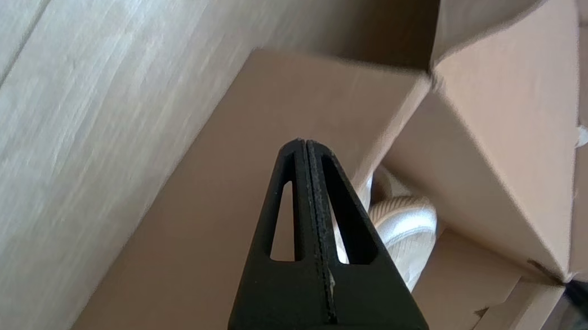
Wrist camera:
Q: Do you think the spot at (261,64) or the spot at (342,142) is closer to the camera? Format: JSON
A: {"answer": "spot at (342,142)"}
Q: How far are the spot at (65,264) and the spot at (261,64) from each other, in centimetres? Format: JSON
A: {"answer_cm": 15.5}
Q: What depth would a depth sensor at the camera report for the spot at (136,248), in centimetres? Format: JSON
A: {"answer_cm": 20.4}
